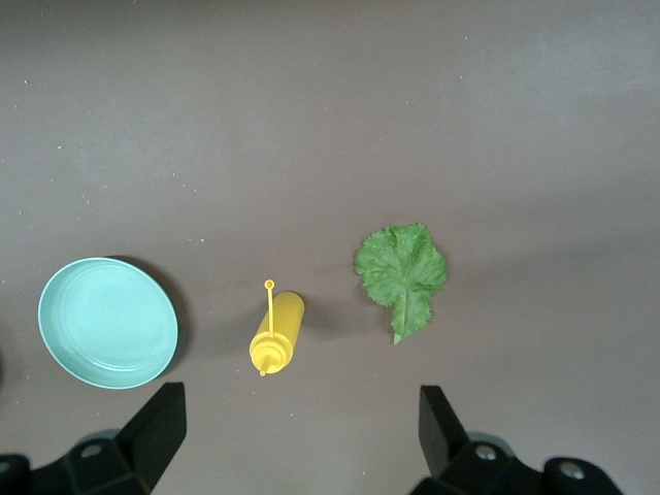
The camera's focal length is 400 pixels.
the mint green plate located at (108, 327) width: 19.6 centimetres.
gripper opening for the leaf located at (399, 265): 11.2 centimetres.
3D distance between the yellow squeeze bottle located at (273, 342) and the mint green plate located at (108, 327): 40.9 centimetres.
